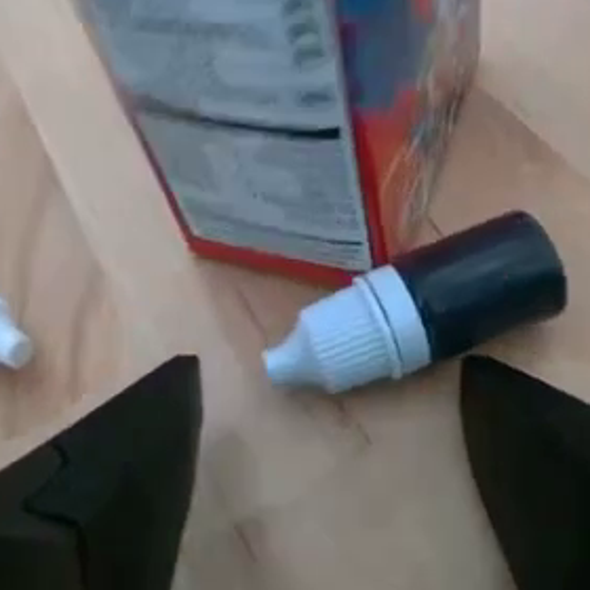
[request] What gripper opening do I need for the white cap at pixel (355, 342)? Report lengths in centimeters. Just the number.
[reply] 1.4
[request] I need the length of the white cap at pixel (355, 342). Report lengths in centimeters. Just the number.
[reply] 2.4
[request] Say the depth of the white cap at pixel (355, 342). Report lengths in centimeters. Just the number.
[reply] 9.9
